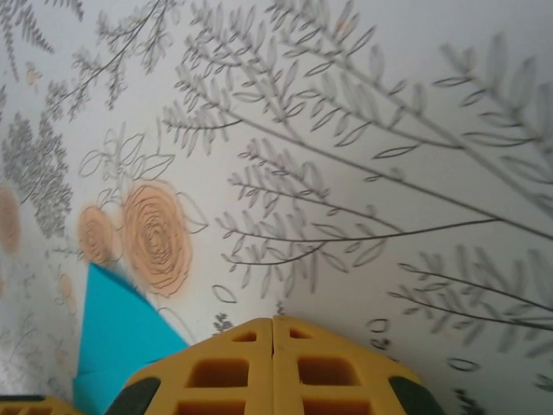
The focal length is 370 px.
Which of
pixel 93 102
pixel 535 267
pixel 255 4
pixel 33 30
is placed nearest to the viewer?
pixel 535 267

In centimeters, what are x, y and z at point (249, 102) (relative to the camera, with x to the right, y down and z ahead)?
(-0.7, -2.7, 9.4)

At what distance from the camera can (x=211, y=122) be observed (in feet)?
0.338

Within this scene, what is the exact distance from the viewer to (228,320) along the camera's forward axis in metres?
0.108

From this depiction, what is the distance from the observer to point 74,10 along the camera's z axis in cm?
14.3

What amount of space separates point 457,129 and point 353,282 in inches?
1.48

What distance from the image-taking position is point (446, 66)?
6.6 centimetres

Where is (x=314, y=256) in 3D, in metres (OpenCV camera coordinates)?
(0.009, 0.012, 0.087)

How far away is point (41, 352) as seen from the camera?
0.663 feet

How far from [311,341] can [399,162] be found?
4.1cm

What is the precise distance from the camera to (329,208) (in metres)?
0.083

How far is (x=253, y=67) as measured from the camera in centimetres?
9.2

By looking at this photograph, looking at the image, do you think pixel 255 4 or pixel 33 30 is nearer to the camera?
pixel 255 4

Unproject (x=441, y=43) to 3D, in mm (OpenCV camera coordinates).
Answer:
(30, -30, 66)

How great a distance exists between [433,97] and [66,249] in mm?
166

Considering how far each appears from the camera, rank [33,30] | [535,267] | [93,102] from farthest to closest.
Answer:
1. [33,30]
2. [93,102]
3. [535,267]

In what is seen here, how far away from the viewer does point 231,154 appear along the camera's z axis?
10.0 cm

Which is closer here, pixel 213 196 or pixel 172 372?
pixel 172 372

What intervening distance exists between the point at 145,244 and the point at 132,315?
2.9 centimetres

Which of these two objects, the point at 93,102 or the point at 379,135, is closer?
the point at 379,135

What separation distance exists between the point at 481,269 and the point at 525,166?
0.019 m

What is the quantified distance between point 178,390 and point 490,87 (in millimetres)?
73

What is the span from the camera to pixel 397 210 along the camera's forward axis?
74 millimetres
